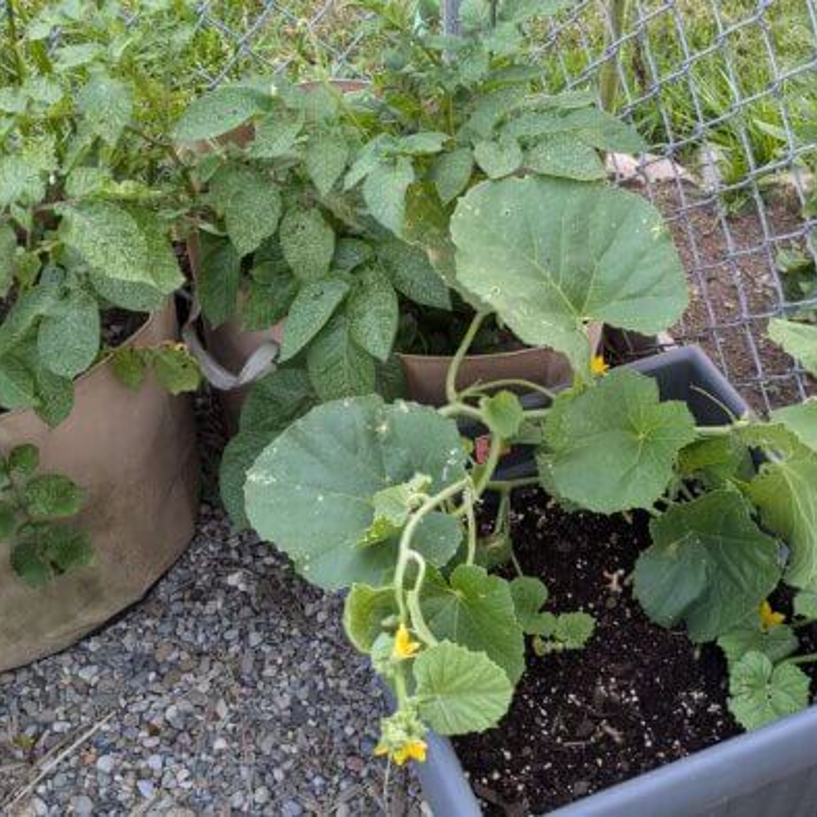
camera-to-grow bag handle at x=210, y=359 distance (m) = 1.44
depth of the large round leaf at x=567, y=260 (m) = 1.20
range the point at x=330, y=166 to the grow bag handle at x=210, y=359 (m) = 0.28
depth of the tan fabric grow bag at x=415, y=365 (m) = 1.38
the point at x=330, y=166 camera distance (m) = 1.23
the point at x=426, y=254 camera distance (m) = 1.28
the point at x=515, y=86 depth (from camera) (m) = 1.30
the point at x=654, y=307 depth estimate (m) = 1.18
